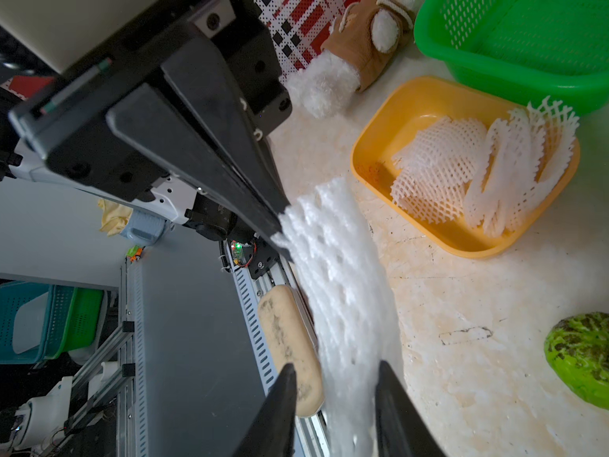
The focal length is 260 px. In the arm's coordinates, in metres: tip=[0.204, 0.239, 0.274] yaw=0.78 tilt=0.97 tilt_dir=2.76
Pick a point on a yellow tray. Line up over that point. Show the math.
Yellow tray: at (427, 99)
Where the gripper would land: (331, 382)
Gap right in the image: about 0.029 m
Gap up in the image: about 0.328 m
Image right, in the arm's axes = (cos(yaw), sin(yaw)) = (cos(0.78), sin(0.78)) = (0.711, 0.703)
Image up, in the arm's axes = (-sin(yaw), cos(yaw)) = (-0.703, 0.711)
Move = gap right * image right + gap up * image up = 0.029 * (0.711, 0.703) + 0.328 * (-0.703, 0.711) = (-0.210, 0.254) m
New position = tip + move = (0.204, 0.239) + (-0.210, 0.254) = (-0.006, 0.493) m
Distance to move = sqrt((-0.210)^2 + 0.254^2) = 0.330 m
Lined up already (within 0.02 m)? 0.330 >= 0.02, so no
